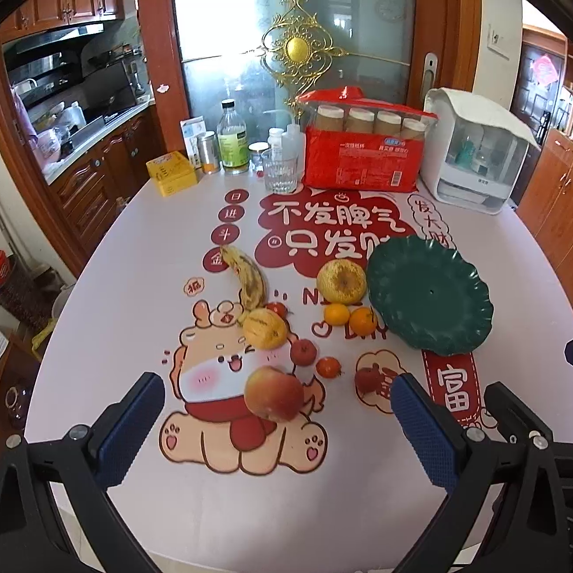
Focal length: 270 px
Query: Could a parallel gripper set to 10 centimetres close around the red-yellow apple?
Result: Yes.
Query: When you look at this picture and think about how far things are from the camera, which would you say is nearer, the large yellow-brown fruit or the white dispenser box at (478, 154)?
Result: The large yellow-brown fruit.
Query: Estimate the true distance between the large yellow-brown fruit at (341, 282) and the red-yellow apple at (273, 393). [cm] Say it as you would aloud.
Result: Eighteen centimetres.
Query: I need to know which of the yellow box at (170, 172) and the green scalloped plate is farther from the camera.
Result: The yellow box.
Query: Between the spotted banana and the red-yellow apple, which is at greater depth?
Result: The spotted banana.
